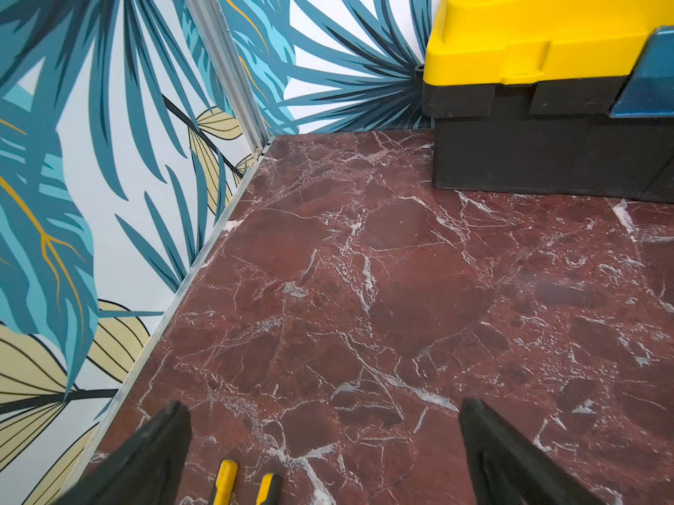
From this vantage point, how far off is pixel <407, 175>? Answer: 39.3 cm
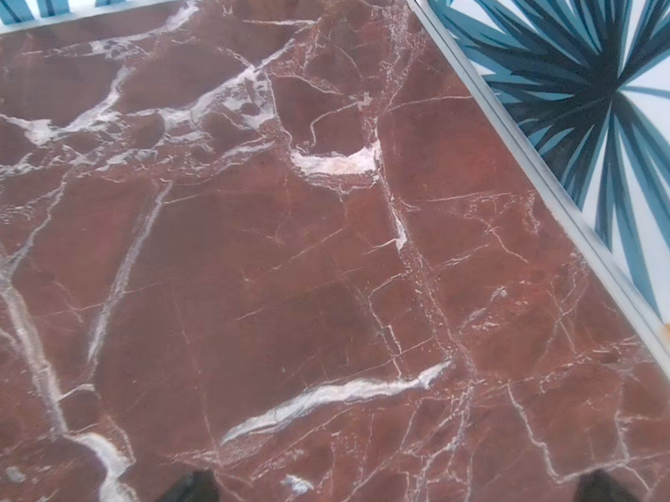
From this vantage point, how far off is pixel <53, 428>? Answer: 21.6 cm
